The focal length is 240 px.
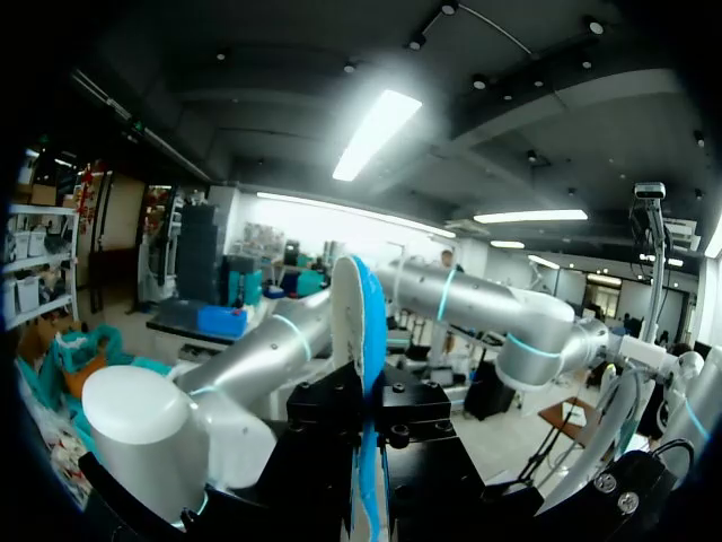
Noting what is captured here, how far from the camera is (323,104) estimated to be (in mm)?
2046

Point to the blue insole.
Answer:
(368, 340)

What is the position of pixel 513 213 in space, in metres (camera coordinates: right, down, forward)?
(2.331, -1.013, 3.196)

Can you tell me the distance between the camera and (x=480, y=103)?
5.459 ft

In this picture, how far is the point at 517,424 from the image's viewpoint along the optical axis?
1.668 metres

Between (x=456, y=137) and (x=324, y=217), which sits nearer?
(x=456, y=137)

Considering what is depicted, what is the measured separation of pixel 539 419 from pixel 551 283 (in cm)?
416.8

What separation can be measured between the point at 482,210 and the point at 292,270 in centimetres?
391.7

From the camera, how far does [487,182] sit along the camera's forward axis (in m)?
3.334

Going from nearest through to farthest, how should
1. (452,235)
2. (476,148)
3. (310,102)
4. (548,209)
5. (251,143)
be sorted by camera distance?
(310,102), (476,148), (548,209), (251,143), (452,235)

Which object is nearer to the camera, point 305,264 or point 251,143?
point 251,143

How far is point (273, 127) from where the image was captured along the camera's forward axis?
113.16 inches

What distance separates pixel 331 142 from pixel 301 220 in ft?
6.414

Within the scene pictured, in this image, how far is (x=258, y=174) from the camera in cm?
428.2

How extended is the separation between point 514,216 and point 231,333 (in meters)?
4.006

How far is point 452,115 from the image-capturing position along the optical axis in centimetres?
202.9

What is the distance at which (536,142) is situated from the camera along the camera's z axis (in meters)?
1.980

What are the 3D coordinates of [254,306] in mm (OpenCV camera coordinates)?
(-952, 244, 1842)
